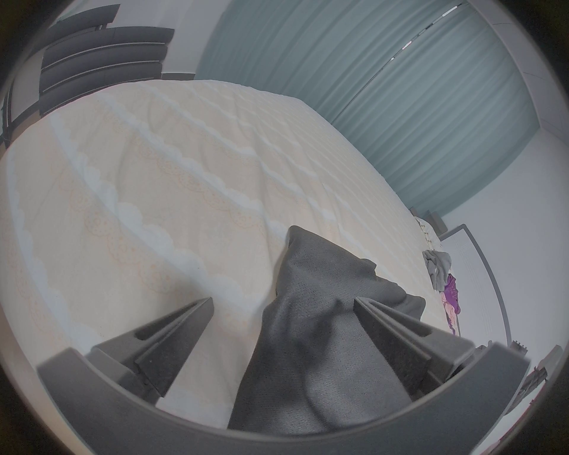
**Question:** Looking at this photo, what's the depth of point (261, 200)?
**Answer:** The depth is 15.3cm.

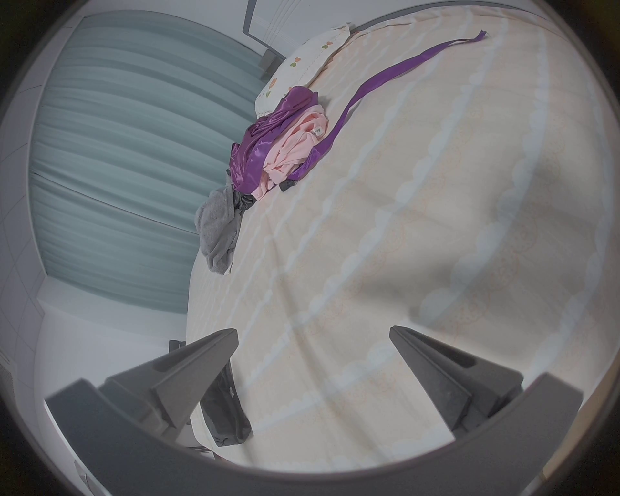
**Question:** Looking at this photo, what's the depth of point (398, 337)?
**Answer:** The depth is 7.8cm.

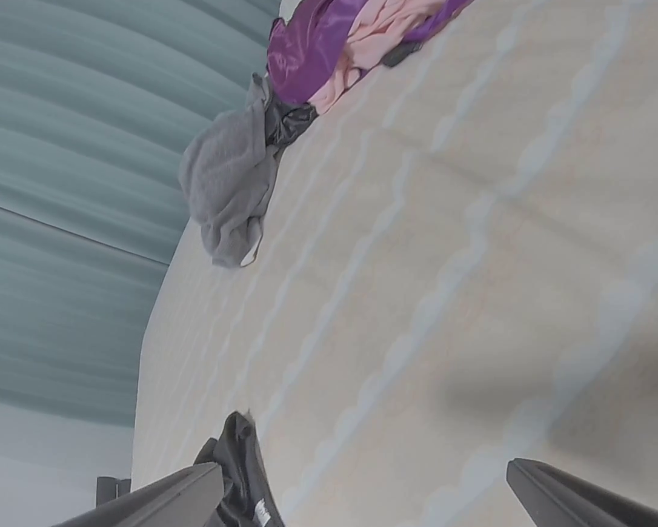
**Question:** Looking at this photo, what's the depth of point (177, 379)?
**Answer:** The depth is 56.3cm.

